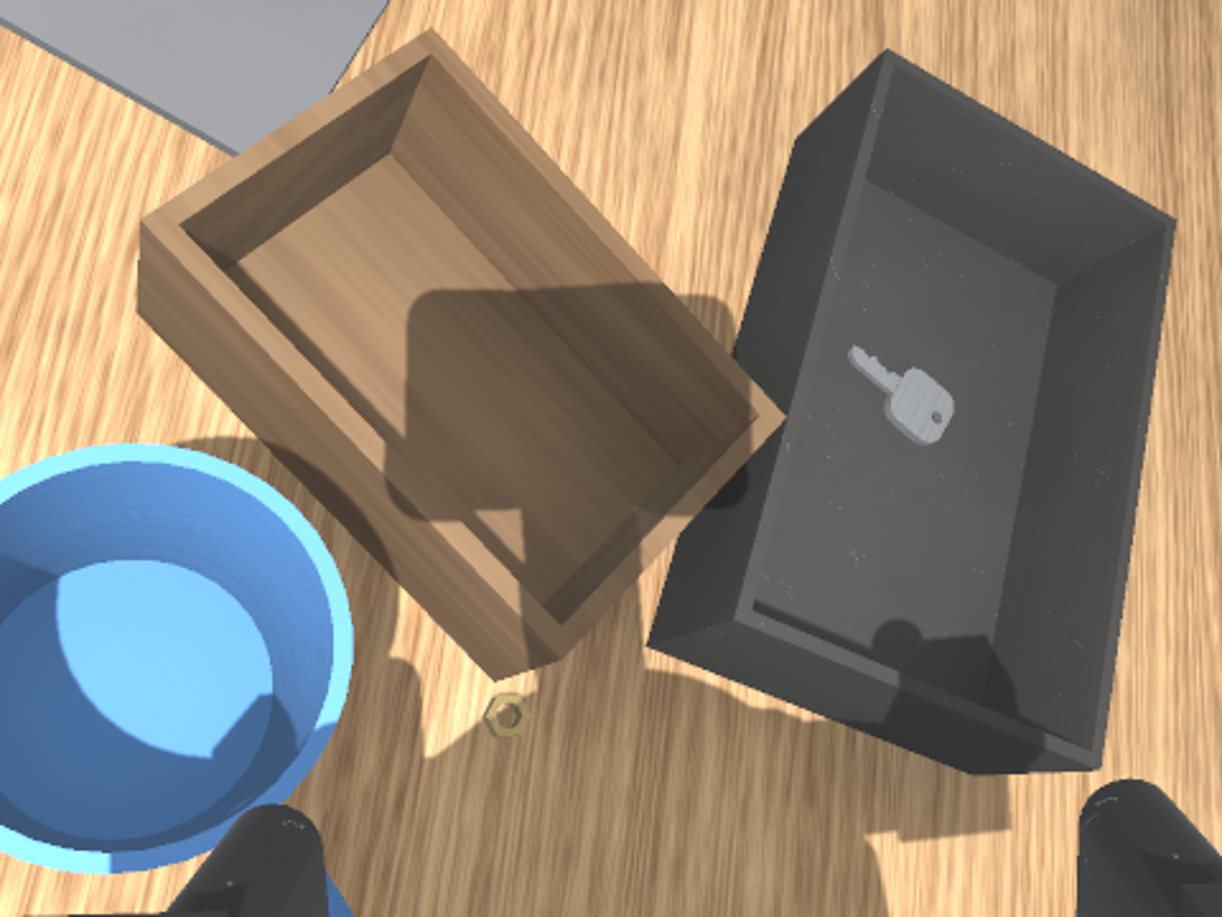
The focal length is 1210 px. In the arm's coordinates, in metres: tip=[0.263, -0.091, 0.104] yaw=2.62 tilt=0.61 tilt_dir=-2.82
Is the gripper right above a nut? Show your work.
Nut: at (518, 717)
Going straight down, the gripper lands at: (406, 845)
Offset right in the image ≈ 0.026 m
Offset up in the image ≈ 0.030 m
Image right, in the arm's axes = (cos(yaw), sin(yaw)) = (cos(2.62), sin(2.62)) = (-0.867, 0.498)
Image up, in the arm's axes = (-sin(yaw), cos(yaw)) = (-0.498, -0.867)
Move = offset right × image right + offset up × image up = 0.026 × (-0.867, 0.498) + 0.030 × (-0.498, -0.867) = (-0.037, -0.013) m
Goal = tip + move = (0.263, -0.091) + (-0.037, -0.013) = (0.226, -0.104) m
Length of the move = √((-0.037)² + (-0.013)²) = 0.039 m
Lined up (within 0.02 m)? 0.039 ≥ 0.02, so no
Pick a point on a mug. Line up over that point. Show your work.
Mug: at (118, 658)
Going straight down, the gripper lands at: (406, 845)
Offset right in the image ≈ -0.066 m
Offset up in the image ≈ 0.042 m
Image right, in the arm's axes = (cos(yaw), sin(yaw)) = (cos(2.62), sin(2.62)) = (-0.867, 0.498)
Image up, in the arm's axes = (-sin(yaw), cos(yaw)) = (-0.498, -0.867)
Move = offset right × image right + offset up × image up = -0.066 × (-0.867, 0.498) + 0.042 × (-0.498, -0.867) = (0.036, -0.069) m
Goal = tip + move = (0.263, -0.091) + (0.036, -0.069) = (0.299, -0.160) m
Length of the move = √(0.036² + (-0.069)²) = 0.078 m
Lined up already (within 0.02 m)? 0.078 ≥ 0.02, so no
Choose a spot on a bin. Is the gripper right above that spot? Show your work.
Bin: at (451, 352)
Going straight down, the gripper lands at: (406, 845)
Offset right in the image ≈ 0.008 m
Offset up in the image ≈ 0.122 m
Image right, in the arm's axes = (cos(yaw), sin(yaw)) = (cos(2.62), sin(2.62)) = (-0.867, 0.498)
Image up, in the arm's axes = (-sin(yaw), cos(yaw)) = (-0.498, -0.867)
Move = offset right × image right + offset up × image up = 0.008 × (-0.867, 0.498) + 0.122 × (-0.498, -0.867) = (-0.068, -0.102) m
Goal = tip + move = (0.263, -0.091) + (-0.068, -0.102) = (0.195, -0.193) m
Length of the move = √((-0.068)² + (-0.102)²) = 0.123 m
Lined up (within 0.02 m)? 0.123 ≥ 0.02, so no
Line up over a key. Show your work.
Key: at (907, 398)
Going straight down, the gripper lands at: (406, 845)
Offset right in the image ≈ 0.147 m
Offset up in the image ≈ 0.124 m
Image right, in the arm's axes = (cos(yaw), sin(yaw)) = (cos(2.62), sin(2.62)) = (-0.867, 0.498)
Image up, in the arm's axes = (-sin(yaw), cos(yaw)) = (-0.498, -0.867)
Move = offset right × image right + offset up × image up = 0.147 × (-0.867, 0.498) + 0.124 × (-0.498, -0.867) = (-0.189, -0.034) m
Goal = tip + move = (0.263, -0.091) + (-0.189, -0.034) = (0.074, -0.125) m
Length of the move = √((-0.189)² + (-0.034)²) = 0.192 m
Lined up already (within 0.02 m)? 0.192 ≥ 0.02, so no
